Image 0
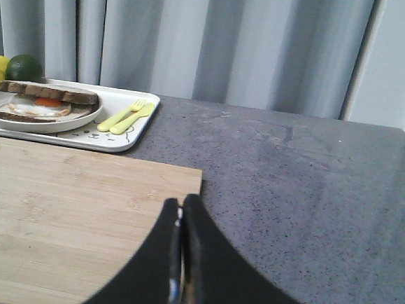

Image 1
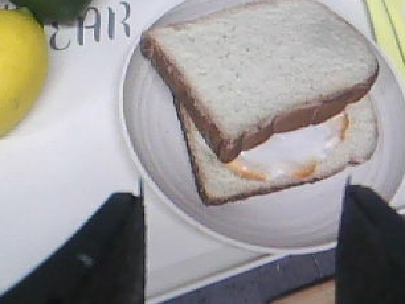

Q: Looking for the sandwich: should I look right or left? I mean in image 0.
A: left
